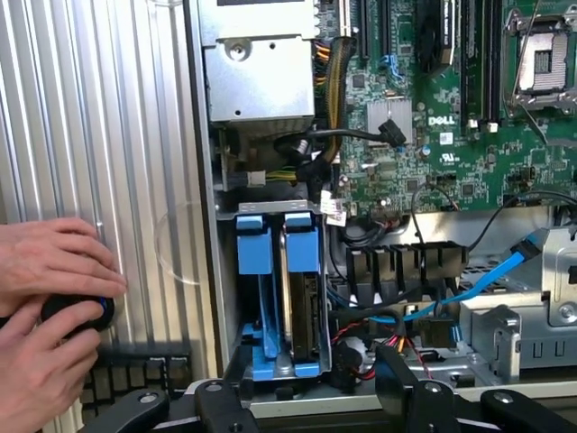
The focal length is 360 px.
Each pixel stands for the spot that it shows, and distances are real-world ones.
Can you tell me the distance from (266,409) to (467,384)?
0.455 feet

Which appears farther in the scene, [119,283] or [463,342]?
[119,283]

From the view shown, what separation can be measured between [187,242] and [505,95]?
0.366 meters

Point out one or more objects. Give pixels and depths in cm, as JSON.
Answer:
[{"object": "disk", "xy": [306, 302], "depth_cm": 24.4}, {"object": "ribbed case cover", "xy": [109, 135], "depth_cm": 38.2}]

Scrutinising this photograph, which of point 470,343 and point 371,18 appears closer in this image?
point 470,343

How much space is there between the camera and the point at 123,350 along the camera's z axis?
410mm

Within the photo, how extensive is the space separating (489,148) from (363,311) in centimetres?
23.0

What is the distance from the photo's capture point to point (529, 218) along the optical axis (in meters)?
0.390

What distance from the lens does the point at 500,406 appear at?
8.7 cm

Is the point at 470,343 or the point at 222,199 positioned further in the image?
the point at 470,343

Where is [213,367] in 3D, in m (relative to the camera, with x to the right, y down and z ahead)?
(-0.087, 0.172, 0.414)

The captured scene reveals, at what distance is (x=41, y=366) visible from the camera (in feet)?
0.998

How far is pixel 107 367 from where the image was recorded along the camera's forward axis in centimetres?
38.1

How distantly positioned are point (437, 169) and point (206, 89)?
257 millimetres

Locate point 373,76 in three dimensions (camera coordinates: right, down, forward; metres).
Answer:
(0.086, -0.144, 0.352)

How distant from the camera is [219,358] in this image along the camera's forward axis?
0.232 meters

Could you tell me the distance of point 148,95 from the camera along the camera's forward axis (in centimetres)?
37.7

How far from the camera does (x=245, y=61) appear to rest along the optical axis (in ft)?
0.683
